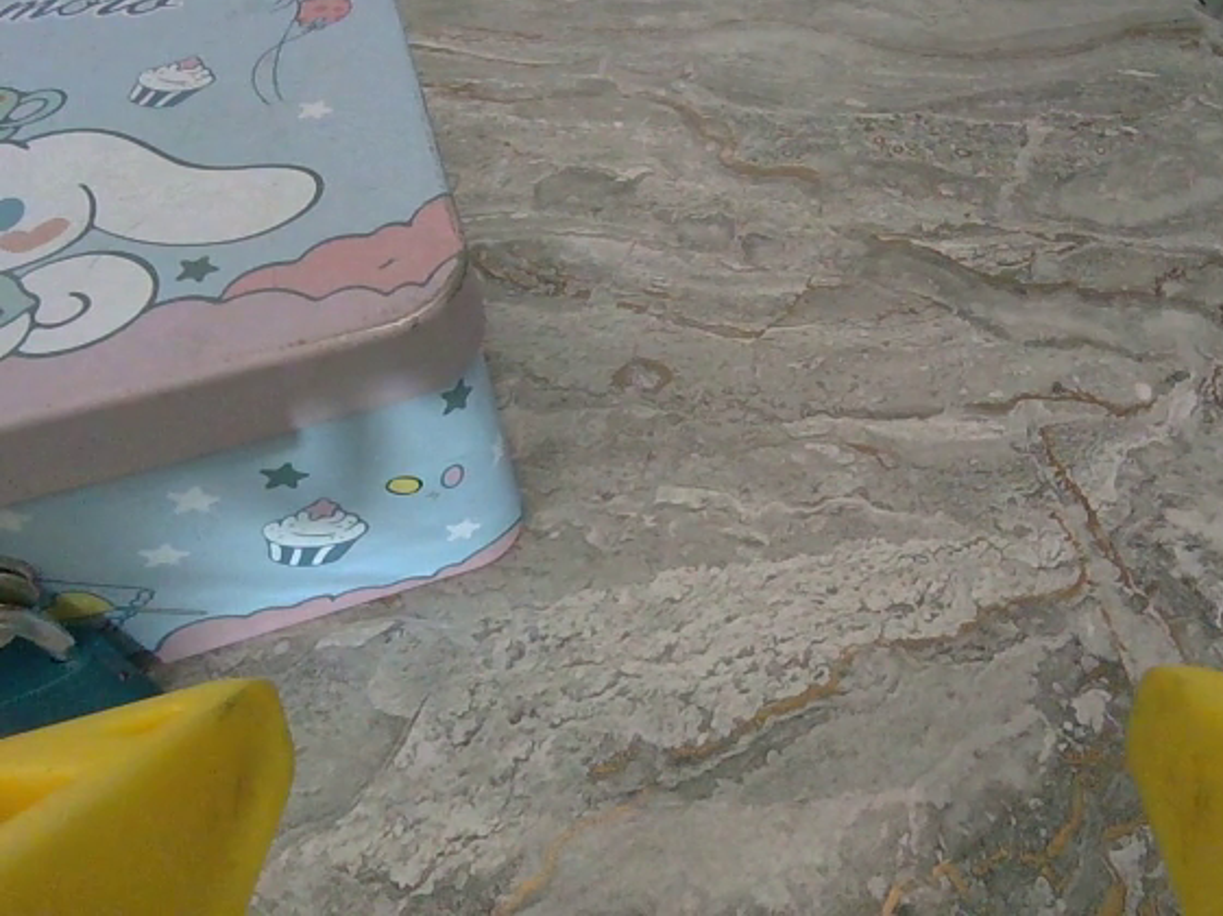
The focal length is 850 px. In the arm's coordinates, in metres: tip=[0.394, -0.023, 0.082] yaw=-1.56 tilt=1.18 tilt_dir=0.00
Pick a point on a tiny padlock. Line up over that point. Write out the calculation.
Tiny padlock: pixel (62, 668)
Going straight down, the gripper lands at: (706, 867)
Gap right in the image: about -0.105 m
Gap up in the image: about 0.024 m
Image right, in the arm's axes = (cos(yaw), sin(yaw)) = (cos(-1.56), sin(-1.56)) = (0.011, -1.000)
Image up, in the arm's axes = (-sin(yaw), cos(yaw)) = (1.000, 0.011)
Move = gap right * image right + gap up * image up = -0.105 * (0.011, -1.000) + 0.024 * (1.000, 0.011) = (0.023, 0.105) m
New position = tip + move = (0.394, -0.023) + (0.023, 0.105) = (0.417, 0.082) m
Distance to move = sqrt(0.023^2 + 0.105^2) = 0.107 m
Lined up to begin with (within 0.02 m)? 0.107 >= 0.02, so no
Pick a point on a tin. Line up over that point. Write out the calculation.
Tin: pixel (240, 217)
Going straight down, the gripper lands at: (706, 867)
Gap right in the image: about -0.072 m
Gap up in the image: about 0.075 m
Image right, in the arm's axes = (cos(yaw), sin(yaw)) = (cos(-1.56), sin(-1.56)) = (0.011, -1.000)
Image up, in the arm's axes = (-sin(yaw), cos(yaw)) = (1.000, 0.011)
Move = gap right * image right + gap up * image up = -0.072 * (0.011, -1.000) + 0.075 * (1.000, 0.011) = (0.074, 0.073) m
New position = tip + move = (0.394, -0.023) + (0.074, 0.073) = (0.468, 0.050) m
Distance to move = sqrt(0.074^2 + 0.073^2) = 0.104 m
Lined up to begin with (within 0.02 m)? 0.104 >= 0.02, so no
